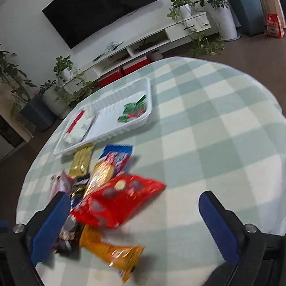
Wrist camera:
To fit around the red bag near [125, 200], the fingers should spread 2.1 in.
